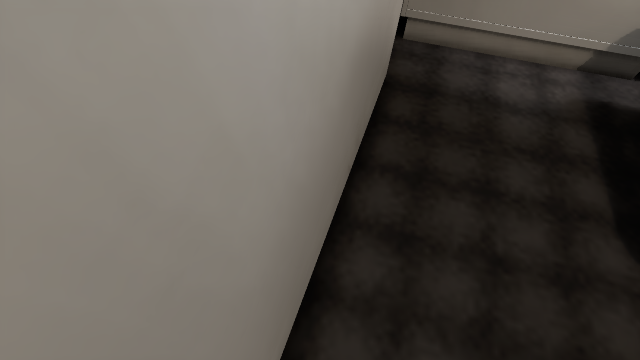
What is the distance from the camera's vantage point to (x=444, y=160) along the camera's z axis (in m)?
0.60

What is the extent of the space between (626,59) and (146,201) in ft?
3.25

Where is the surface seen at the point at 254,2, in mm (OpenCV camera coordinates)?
(-20, -54, 101)

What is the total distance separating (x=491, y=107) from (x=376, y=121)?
0.25 m

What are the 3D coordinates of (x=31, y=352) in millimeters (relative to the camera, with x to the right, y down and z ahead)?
(-53, 32, 61)

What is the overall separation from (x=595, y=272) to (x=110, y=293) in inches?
24.61

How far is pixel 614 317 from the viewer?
1.491ft

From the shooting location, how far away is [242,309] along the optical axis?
0.607ft

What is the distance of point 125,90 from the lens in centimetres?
6.4

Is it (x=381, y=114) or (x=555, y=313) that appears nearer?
(x=555, y=313)

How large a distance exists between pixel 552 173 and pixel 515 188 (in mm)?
85

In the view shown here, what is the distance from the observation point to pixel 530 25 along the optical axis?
71.0cm

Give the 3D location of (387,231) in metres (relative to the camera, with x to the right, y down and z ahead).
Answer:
(0.106, 0.081, 0.519)

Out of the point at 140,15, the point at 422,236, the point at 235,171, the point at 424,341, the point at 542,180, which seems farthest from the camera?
the point at 542,180

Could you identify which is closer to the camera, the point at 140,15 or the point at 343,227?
the point at 140,15

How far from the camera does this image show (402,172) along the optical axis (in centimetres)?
58.6

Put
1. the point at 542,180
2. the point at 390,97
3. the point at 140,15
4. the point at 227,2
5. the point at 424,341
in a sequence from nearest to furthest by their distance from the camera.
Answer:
the point at 140,15 → the point at 227,2 → the point at 424,341 → the point at 542,180 → the point at 390,97

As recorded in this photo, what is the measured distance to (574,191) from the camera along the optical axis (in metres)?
0.57

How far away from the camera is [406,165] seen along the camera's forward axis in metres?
0.59

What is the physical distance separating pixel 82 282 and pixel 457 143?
646 millimetres

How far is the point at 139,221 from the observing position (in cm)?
7.9

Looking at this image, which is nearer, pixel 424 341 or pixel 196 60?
pixel 196 60

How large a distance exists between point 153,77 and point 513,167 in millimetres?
654
